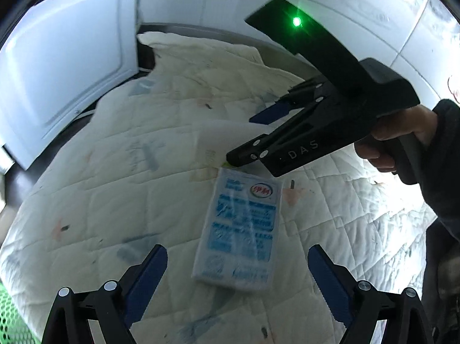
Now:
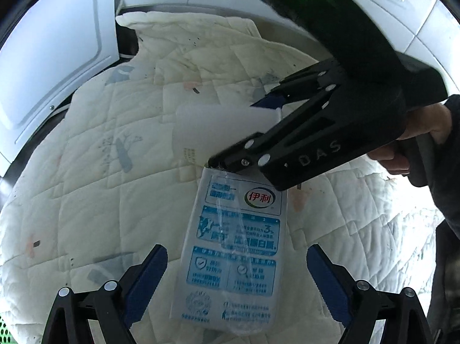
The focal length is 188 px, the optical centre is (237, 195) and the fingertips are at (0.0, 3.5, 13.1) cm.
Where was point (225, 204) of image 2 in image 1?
[236, 194]
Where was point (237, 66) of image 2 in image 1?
[242, 86]
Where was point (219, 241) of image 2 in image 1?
[232, 219]
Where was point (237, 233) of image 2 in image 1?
[244, 214]
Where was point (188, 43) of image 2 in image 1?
[202, 64]
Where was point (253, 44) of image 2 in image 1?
[257, 69]
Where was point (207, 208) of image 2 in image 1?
[222, 196]
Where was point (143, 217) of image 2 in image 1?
[168, 206]
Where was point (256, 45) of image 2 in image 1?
[259, 70]
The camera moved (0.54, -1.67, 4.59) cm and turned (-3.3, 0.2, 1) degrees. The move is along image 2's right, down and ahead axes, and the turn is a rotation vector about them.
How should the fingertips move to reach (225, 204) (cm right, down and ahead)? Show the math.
In image 1: (236, 194)
Lens distortion: small
Without the rotation = (236, 194) rotated by (3.3, -0.2, -1) degrees = (235, 183)
Disparity in y = 183 - 204 = -21 px
Pixels from centre = 183 - 195 = -12 px
Depth = (focal length * move down - pixels from centre * move ahead) / disparity = (188 * (-1.67) - (-12) * 4.59) / (-21) = (-313.96 - (-55.08)) / (-21) = -258.88 / (-21) = 12.3 cm
Right of the camera = (x - centre x) * depth / focal length = (225 - 237) * 12.3 / 188 = -0.8 cm
Down from the camera = (y - centre y) * depth / focal length = (204 - 195) * 12.3 / 188 = 0.6 cm
Offset = (right, down, depth) - fingertips = (-0.8, 0.6, 12.3) - (0.0, 3.5, 13.1) = (-0.8, -2.9, -0.8) cm
Would closing now pinch that exact spot? no
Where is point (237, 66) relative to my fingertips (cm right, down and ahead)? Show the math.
In image 1: (242, 86)
Lens distortion: too large to triangulate
Depth by eye ≈ 22.0 cm
Right of the camera ≈ -0.1 cm
Down from the camera ≈ -18.2 cm
Offset = (right, down, depth) - fingertips = (-0.1, -18.2, 22.0) - (0.0, 3.5, 13.1) = (-0.1, -21.7, 8.9) cm
Would closing now pinch that exact spot? no
